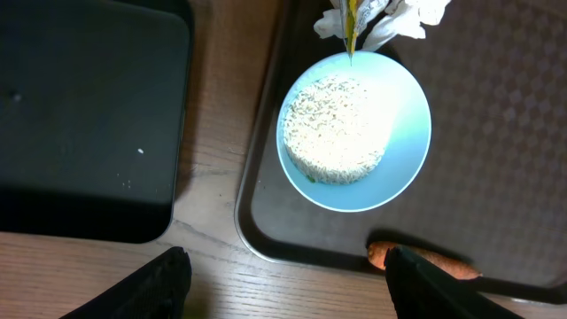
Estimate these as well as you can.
Would you say point (67, 153) lies more than 20 in from where the camera is?
[A] Yes
[B] No
[B] No
Is point (455, 292) nearer the camera than point (350, 233) is?
[A] No
[B] Yes
[B] Yes
What distance separates point (190, 296) from the camera?
[A] 16.3 in
[B] 10.8 in
[C] 24.8 in
[B] 10.8 in
